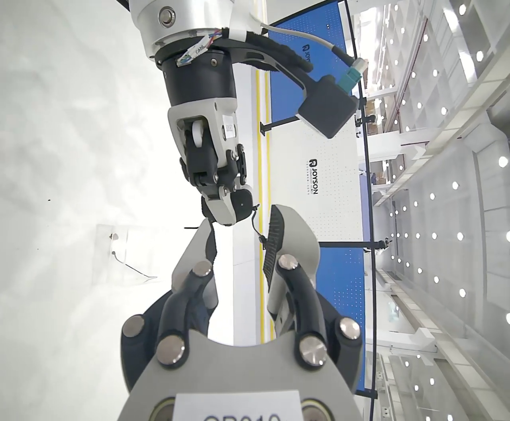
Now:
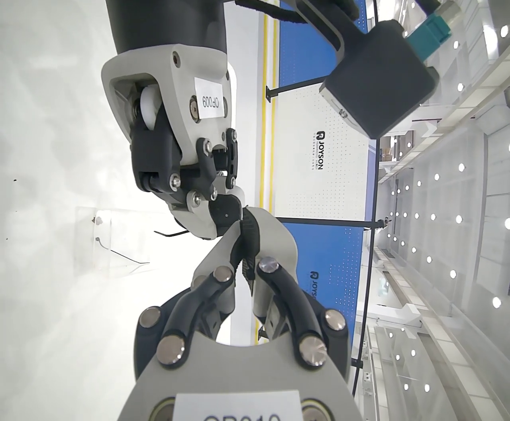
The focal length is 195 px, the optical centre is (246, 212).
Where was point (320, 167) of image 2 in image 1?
[315, 192]
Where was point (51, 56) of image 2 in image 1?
[84, 102]
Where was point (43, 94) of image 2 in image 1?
[77, 131]
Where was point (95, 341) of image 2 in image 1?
[105, 351]
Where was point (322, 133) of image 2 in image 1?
[315, 161]
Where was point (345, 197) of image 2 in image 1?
[342, 218]
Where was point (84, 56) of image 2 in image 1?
[109, 102]
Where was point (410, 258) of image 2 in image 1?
[417, 279]
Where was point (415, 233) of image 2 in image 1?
[419, 253]
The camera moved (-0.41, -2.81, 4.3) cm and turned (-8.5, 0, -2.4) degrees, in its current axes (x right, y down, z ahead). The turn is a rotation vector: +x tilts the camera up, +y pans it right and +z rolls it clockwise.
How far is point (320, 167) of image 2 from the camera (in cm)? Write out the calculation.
In image 1: (315, 192)
Lens distortion: small
With the camera's turn undone = (315, 192) rotated by (8.5, 0, 2.4) degrees = (318, 165)
Parallax in x = 318 - 320 = -2 px, too small to triangulate
Depth by eye ~ 181.4 cm
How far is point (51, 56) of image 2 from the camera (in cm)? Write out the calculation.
In image 1: (84, 102)
Lens distortion: too large to triangulate
Depth by eye ~ 20.2 cm
